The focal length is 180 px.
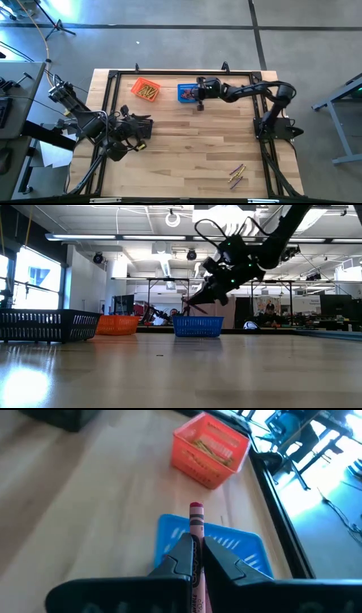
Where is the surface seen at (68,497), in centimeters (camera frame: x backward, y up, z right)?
(-20.6, 1.6, -13.1)

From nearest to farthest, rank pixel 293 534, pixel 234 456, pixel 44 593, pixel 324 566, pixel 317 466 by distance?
pixel 44 593 < pixel 293 534 < pixel 234 456 < pixel 324 566 < pixel 317 466

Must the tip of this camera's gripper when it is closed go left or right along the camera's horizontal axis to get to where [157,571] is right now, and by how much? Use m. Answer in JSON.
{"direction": "left", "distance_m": 0.020}

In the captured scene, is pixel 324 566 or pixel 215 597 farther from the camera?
pixel 324 566

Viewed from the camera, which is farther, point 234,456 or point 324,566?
point 324,566

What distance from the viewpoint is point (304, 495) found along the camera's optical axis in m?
2.516

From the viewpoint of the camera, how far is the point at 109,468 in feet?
0.843

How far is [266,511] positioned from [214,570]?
297 millimetres

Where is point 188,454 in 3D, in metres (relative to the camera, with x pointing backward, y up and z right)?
(-0.280, 0.087, 0.006)

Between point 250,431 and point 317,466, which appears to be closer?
point 250,431

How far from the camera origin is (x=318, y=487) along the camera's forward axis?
2.830 m

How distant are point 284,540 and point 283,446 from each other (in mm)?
2510

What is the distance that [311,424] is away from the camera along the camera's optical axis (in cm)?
227.5

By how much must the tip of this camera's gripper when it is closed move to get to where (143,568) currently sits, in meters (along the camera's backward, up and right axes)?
(-0.081, -0.040, -0.053)

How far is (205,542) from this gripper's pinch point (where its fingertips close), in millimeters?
15

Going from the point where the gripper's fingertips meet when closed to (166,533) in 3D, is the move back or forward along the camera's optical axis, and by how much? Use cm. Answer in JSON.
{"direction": "forward", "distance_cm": 6.9}

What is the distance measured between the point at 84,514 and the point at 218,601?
7.14 inches

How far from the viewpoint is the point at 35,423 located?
255 millimetres

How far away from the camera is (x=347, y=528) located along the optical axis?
2386 millimetres

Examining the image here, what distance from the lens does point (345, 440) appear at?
2.380m

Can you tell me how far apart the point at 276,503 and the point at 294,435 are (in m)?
2.381

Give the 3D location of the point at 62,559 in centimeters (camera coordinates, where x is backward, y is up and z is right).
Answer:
(-16.6, -4.4, -11.2)

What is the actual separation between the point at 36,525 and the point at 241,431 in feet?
1.629

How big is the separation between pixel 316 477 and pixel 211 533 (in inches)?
142.06

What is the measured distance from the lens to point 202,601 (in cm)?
9.0

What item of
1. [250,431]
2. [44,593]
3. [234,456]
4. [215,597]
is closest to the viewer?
[215,597]

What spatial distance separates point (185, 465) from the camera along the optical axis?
0.299m
